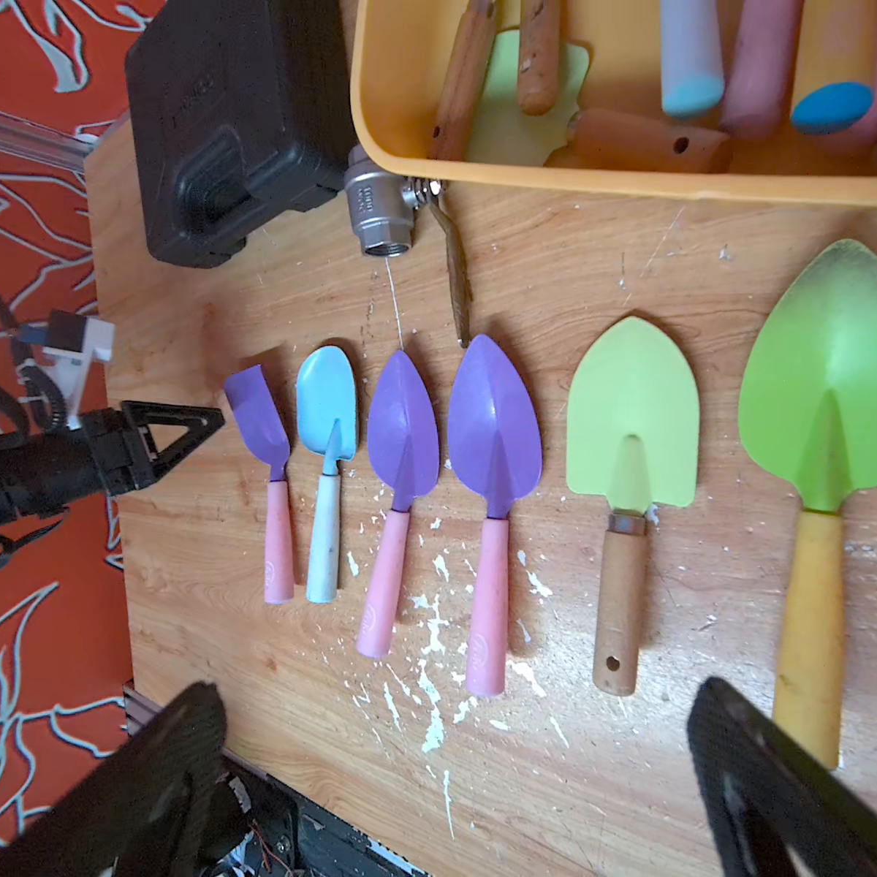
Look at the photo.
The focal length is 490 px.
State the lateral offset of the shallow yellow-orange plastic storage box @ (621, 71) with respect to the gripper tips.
Right: 8.6 cm

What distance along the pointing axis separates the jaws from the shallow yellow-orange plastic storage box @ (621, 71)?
Roughly 25.6 cm

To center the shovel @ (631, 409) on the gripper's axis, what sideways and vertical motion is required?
Right: 9.6 cm, then down: 2.7 cm

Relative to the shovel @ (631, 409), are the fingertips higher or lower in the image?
Lower

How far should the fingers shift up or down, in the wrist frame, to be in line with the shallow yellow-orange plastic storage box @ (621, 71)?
Up: 13.0 cm

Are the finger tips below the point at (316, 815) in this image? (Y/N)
N

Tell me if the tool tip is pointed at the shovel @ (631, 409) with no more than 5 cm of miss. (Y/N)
N

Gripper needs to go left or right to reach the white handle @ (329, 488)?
Left

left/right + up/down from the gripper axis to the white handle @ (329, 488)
Left: 11.2 cm, then down: 14.1 cm

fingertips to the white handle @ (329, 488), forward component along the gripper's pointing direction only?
Roughly 28.8 cm

